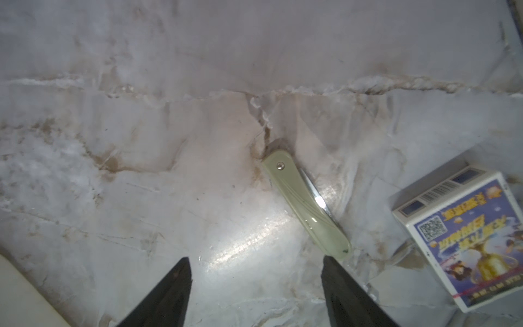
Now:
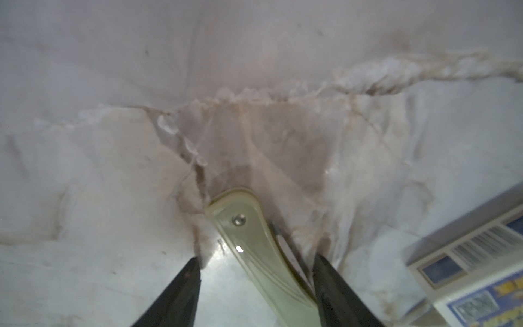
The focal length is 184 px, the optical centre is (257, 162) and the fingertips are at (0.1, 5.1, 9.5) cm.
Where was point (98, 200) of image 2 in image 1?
[203, 145]
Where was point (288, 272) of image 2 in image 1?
[314, 201]
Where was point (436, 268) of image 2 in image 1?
[409, 207]
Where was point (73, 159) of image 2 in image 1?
[197, 118]
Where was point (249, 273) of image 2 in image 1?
[288, 202]
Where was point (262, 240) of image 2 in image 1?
[295, 180]
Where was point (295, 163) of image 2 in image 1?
[323, 131]
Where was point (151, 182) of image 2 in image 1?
[237, 136]
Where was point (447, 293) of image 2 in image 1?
[414, 217]
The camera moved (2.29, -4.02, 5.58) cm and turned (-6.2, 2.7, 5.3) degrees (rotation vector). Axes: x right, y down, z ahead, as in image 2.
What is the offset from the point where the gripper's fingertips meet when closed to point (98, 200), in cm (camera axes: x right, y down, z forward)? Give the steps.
Match in image 1: (203, 145)
Lens distortion: small
Corrected for the turn = (203, 145) rotated by (6.2, -2.7, -5.3) degrees = (190, 130)
Disparity in x = 190 - 98 = 92 px
Pixels from centre = 190 - 257 = -67 px
Depth = (focal length · move right - pixels from centre · move ahead) / disparity = (184 · 2.29 - (-67) · 5.58) / 92 = (421.36 - (-373.86)) / 92 = 795.22 / 92 = 8.6 cm
Right of the camera = (x - centre x) · depth / focal length = (98 - 257) · 8.6 / 184 = -7.4 cm
Down from the camera = (y - centre y) · depth / focal length = (200 - 162) · 8.6 / 184 = 1.8 cm
Offset = (right, down, depth) - fingertips = (-7.4, 1.8, 8.6) - (0.1, 5.1, 9.5) = (-7.5, -3.3, -0.9) cm
Is that point where the fingertips would close? no
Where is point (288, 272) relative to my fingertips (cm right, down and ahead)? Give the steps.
Match in image 1: (314, 201)
Lens distortion: small
Corrected for the turn = (314, 201) rotated by (6.2, -2.7, -5.3) degrees = (306, 175)
Disparity in y = 175 - 272 = -97 px
Pixels from centre = 175 - 162 = 13 px
Depth = (focal length · move down - pixels from centre · move ahead) / disparity = (184 · (-4.02) - 13 · 5.58) / (-97) = (-739.68 - 72.54) / (-97) = -812.22 / (-97) = 8.4 cm
Right of the camera ≈ 1.4 cm
Down from the camera ≈ 4.7 cm
Offset = (right, down, depth) - fingertips = (1.4, 4.7, 8.4) - (0.1, 5.1, 9.5) = (1.3, -0.4, -1.1) cm
Is that point where the fingertips would close? yes
